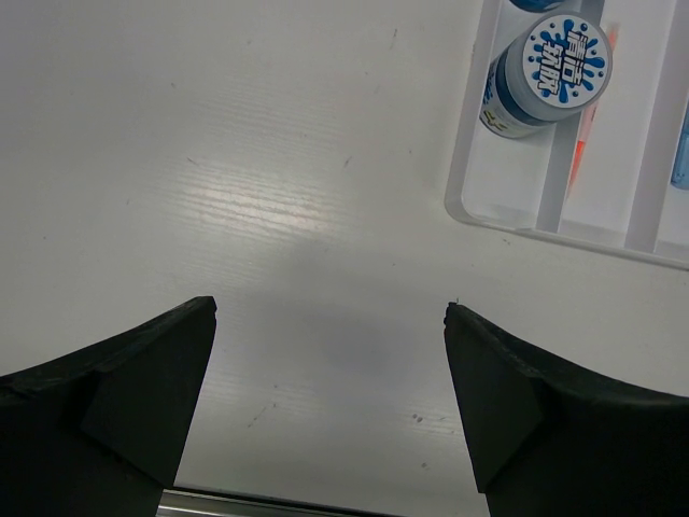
Query: Please verify whether the lens is less than 0.23m from the spot at pixel [298, 223]. (Y/N)
Result: N
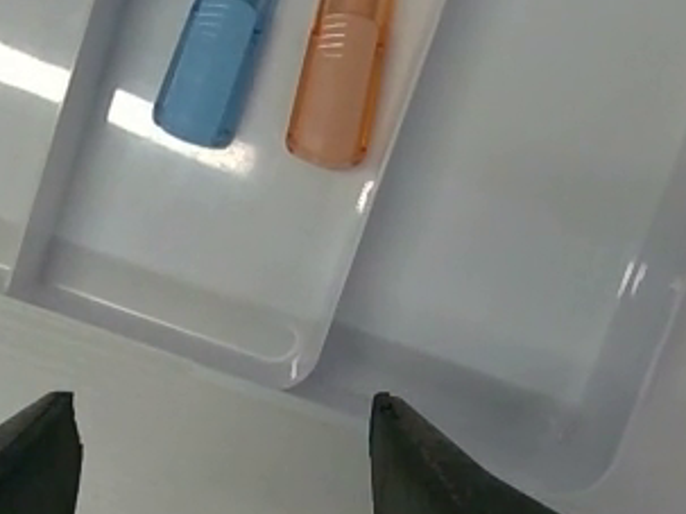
Query: Please verify whether the lens is less than 0.21m from the spot at pixel [390, 503]. (Y/N)
Result: Y
